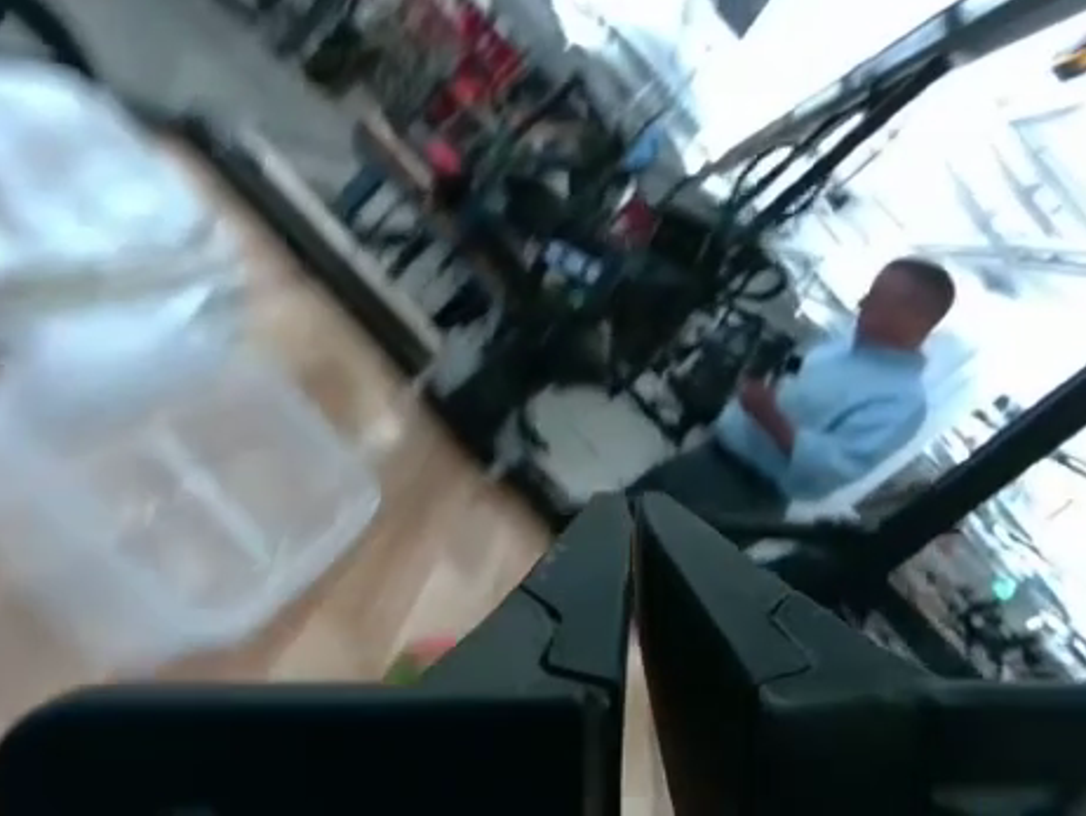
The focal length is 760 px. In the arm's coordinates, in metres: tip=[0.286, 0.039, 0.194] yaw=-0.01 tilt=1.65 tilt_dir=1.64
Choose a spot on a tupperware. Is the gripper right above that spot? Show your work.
Tupperware: at (170, 499)
Where the gripper would land: below the picture
Gap right in the picture ≈ -0.075 m
Gap up in the picture ≈ 0.232 m
Picture right, in the arm's axes = (cos(yaw), sin(yaw)) = (cos(-0.01), sin(-0.01)) = (1.000, -0.010)
Picture up, in the arm's axes = (-sin(yaw), cos(yaw)) = (0.010, 1.000)
Move = gap right × picture right + gap up × picture up = -0.075 × (1.000, -0.010) + 0.232 × (0.010, 1.000) = (-0.073, 0.233) m
New position = tip + move = (0.286, 0.039) + (-0.073, 0.233) = (0.213, 0.272) m
Length of the move = √((-0.073)² + 0.233²) = 0.244 m
Lined up (within 0.02 m)? 0.244 ≥ 0.02, so no
